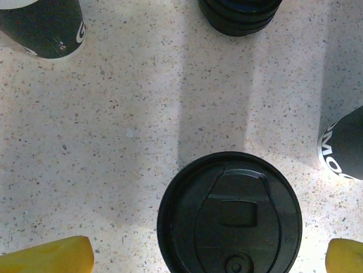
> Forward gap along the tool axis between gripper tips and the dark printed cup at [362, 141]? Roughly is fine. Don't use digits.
twelve centimetres
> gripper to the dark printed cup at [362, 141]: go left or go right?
right
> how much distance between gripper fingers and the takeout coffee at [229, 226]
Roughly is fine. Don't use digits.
five centimetres
